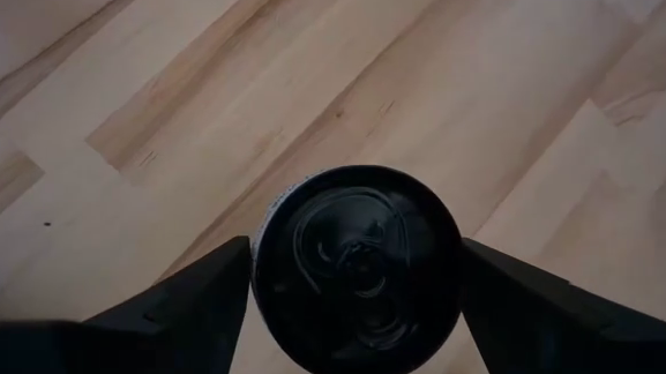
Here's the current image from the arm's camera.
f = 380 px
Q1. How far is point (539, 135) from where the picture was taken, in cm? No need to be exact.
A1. 28cm

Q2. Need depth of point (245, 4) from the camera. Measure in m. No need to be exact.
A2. 0.24m

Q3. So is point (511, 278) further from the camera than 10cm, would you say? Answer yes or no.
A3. no

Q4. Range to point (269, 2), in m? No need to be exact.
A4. 0.25m

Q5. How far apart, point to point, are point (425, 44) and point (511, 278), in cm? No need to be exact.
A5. 23cm

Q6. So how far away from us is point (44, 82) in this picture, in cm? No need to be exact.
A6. 22cm

